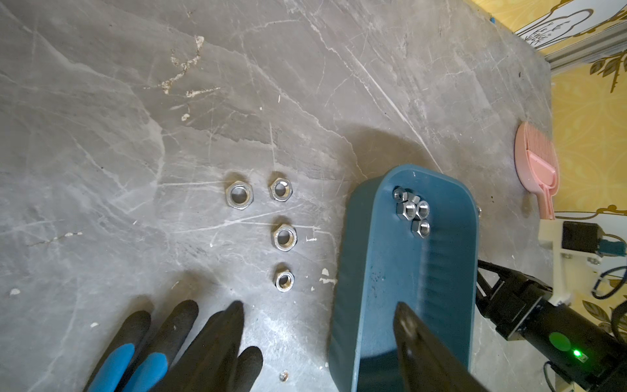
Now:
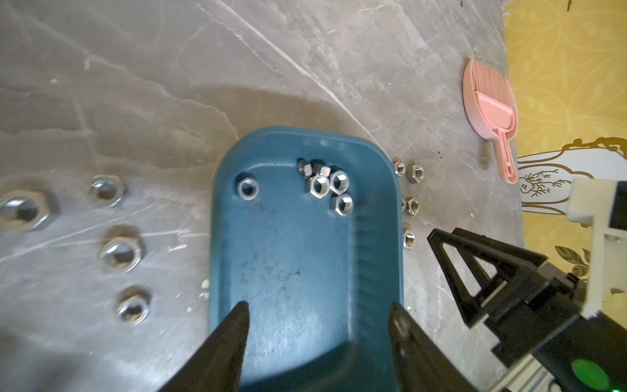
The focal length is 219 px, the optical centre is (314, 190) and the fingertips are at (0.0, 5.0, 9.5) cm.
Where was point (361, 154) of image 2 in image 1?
[451, 191]
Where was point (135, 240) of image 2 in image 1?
[292, 229]
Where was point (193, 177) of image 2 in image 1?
[327, 188]
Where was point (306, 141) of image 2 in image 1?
[415, 175]
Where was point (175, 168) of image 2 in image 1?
[317, 179]
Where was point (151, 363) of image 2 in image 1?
[285, 324]
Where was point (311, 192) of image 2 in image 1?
[403, 214]
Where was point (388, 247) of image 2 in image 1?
[463, 270]
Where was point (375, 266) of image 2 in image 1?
[446, 284]
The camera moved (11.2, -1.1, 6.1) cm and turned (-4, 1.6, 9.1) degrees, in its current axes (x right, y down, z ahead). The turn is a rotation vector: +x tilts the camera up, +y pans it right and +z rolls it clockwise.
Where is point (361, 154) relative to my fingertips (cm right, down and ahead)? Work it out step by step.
In image 1: (451, 191)
Lens distortion: small
Without the rotation = (451, 191) rotated by (4, -1.6, -9.1) degrees = (441, 155)
Shift in x = 441 - 361 = 80 px
Pixels from centre = 441 - 314 = 127 px
Depth = (focal length · move right - pixels from centre · move ahead) / shift = (219 · 11.2 - 127 · 6.1) / 80 = (2452.8 - 774.7) / 80 = 1678.1 / 80 = 21.0 cm
Right of the camera ≈ 4.5 cm
Down from the camera ≈ -3.3 cm
From the fingertips = (right, down, depth) - fingertips = (4.5, -3.3, 21.0) - (0.0, 5.0, 9.5) = (4.5, -8.3, 11.5) cm
Between the fingers? no
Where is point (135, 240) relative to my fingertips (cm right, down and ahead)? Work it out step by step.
In image 1: (292, 229)
Lens distortion: small
Without the rotation = (292, 229) rotated by (4, -1.6, -9.1) degrees = (291, 217)
Shift in x = 291 - 135 = 156 px
Pixels from centre = 291 - 314 = -23 px
Depth = (focal length · move right - pixels from centre · move ahead) / shift = (219 · 11.2 - (-23) · 6.1) / 156 = (2452.8 - (-140.3)) / 156 = 2593.1 / 156 = 16.6 cm
Right of the camera ≈ -13.7 cm
Down from the camera ≈ 3.6 cm
From the fingertips = (right, down, depth) - fingertips = (-13.7, 3.6, 16.6) - (0.0, 5.0, 9.5) = (-13.7, -1.4, 7.1) cm
Between the fingers? no
